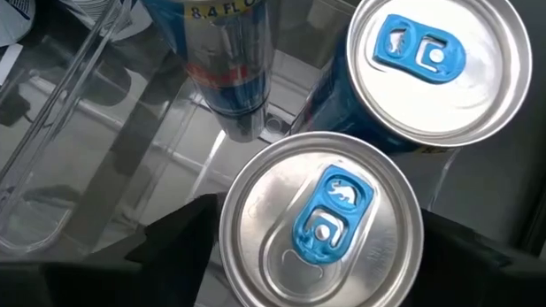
How much distance separates the camera from the point at x=351, y=265? [cm] Round it. Write numbers in words. -> seven centimetres
How far does the point at x=416, y=251 lie from the point of view of this shot? [cm] Round it. Write numbers in words. -> seven centimetres
distance from camera to the point at x=511, y=61? [cm] Round it. Write numbers in words. -> eight centimetres
I'd like to know which is nearer the camera: the point at x=99, y=230 or the point at x=529, y=14. -> the point at x=99, y=230
Quick one: depth of the point at x=164, y=251? [cm] Round it. Write numbers in words. -> six centimetres
